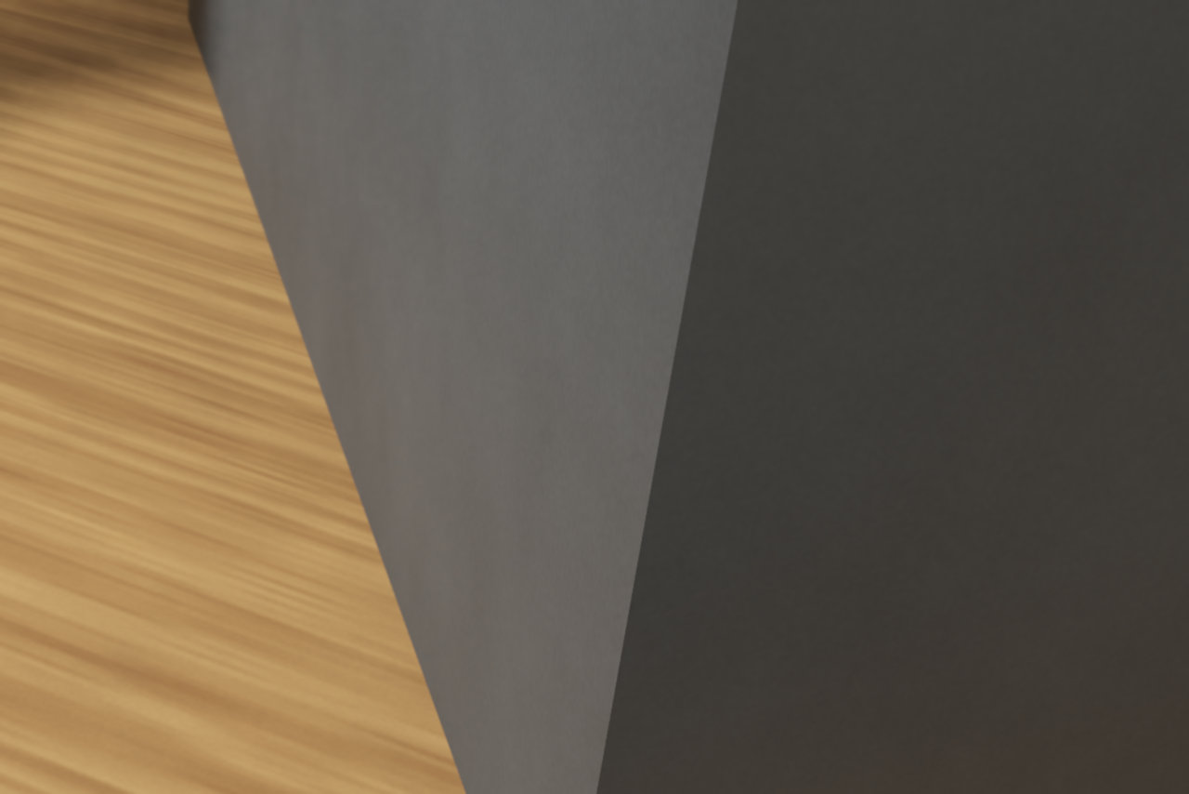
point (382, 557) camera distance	29.7 centimetres
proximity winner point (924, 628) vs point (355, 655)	Point (924, 628)
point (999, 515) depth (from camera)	19.2 centimetres
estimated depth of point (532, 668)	21.6 centimetres
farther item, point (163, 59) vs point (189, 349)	Point (163, 59)
